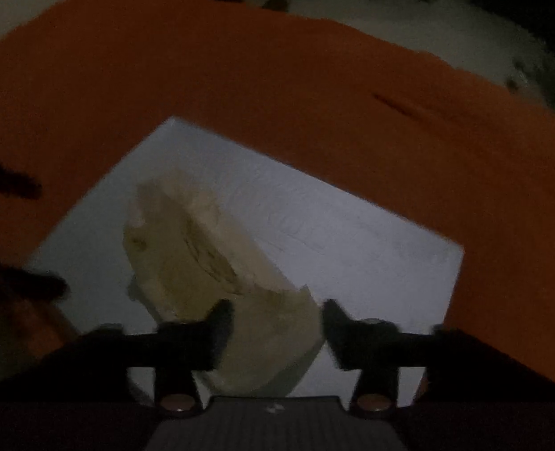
point [365, 331] or point [475, 68] farther away:
Point [475, 68]
depth at point [258, 145]:
39.9 cm
sensor-to-point [227, 193] distance:
33.5 cm
